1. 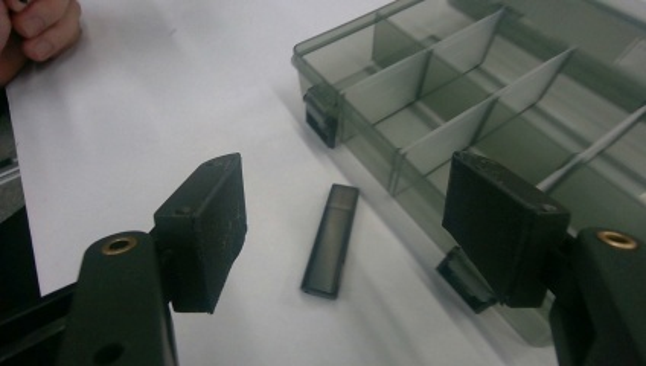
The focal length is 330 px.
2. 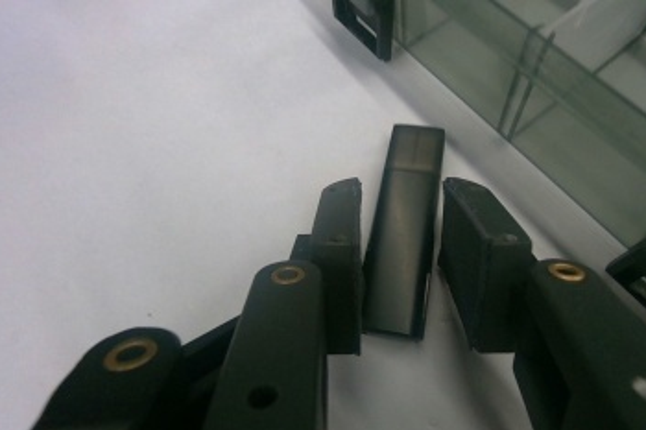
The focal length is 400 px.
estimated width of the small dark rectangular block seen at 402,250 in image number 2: 0.015 m
